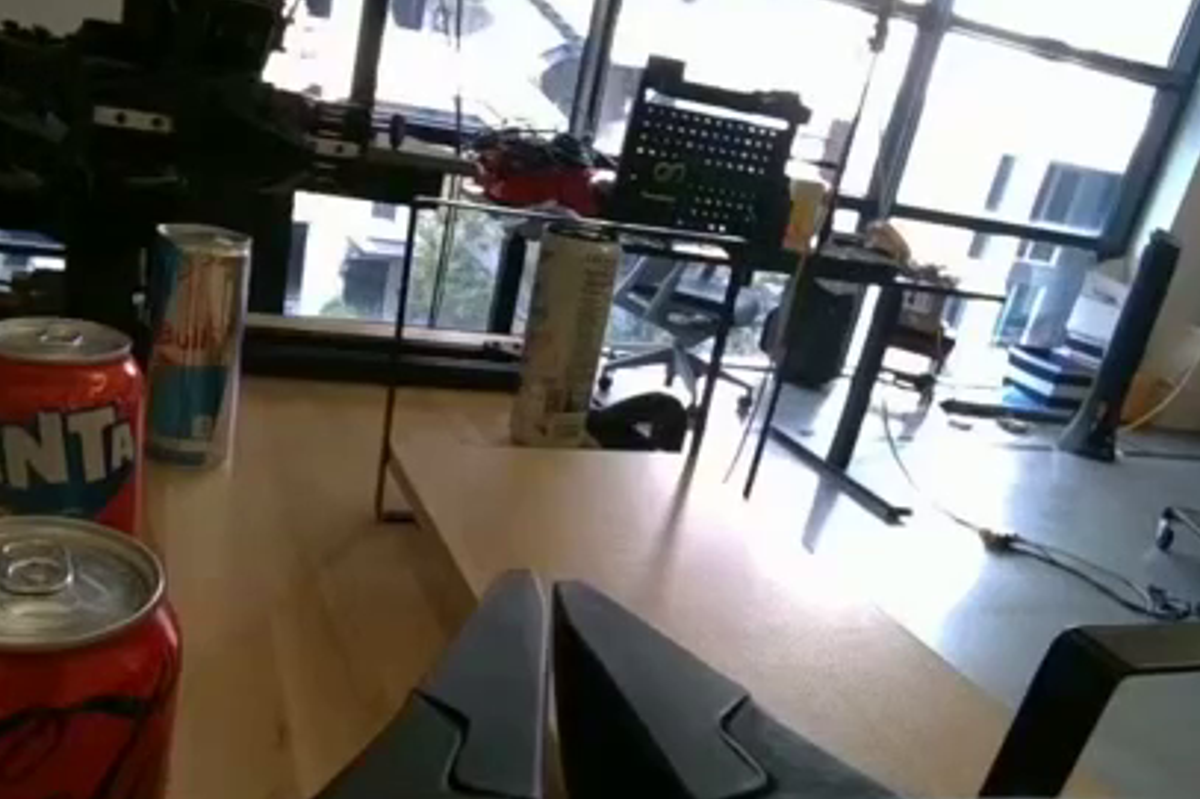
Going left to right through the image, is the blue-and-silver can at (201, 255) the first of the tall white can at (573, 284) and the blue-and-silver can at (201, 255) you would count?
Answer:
yes
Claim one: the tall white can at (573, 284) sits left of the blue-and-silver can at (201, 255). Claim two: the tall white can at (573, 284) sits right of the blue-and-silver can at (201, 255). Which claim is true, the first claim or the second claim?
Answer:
the second claim
